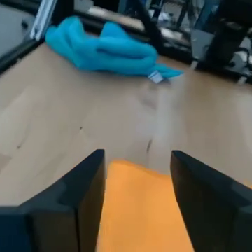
From the hand camera's perspective, the orange cloth near 141,203 is offset from the gripper centerline by 9.5 centimetres down.
In the pointing direction, the distance still to close between the jaws and the orange cloth near 141,203 is 9.0 centimetres.
The side-to-side move that centers the gripper on the orange cloth near 141,203 is 1.6 centimetres right.
